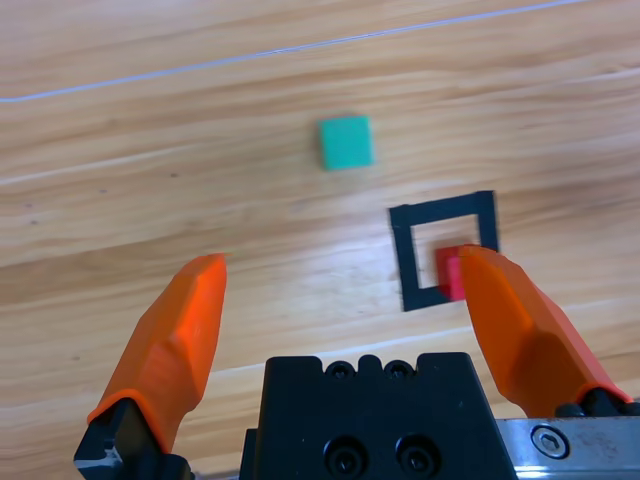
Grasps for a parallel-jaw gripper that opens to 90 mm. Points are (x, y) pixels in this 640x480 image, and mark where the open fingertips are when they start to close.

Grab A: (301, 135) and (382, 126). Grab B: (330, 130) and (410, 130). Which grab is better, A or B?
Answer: A

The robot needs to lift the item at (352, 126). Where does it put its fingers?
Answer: [[309, 148], [378, 144]]

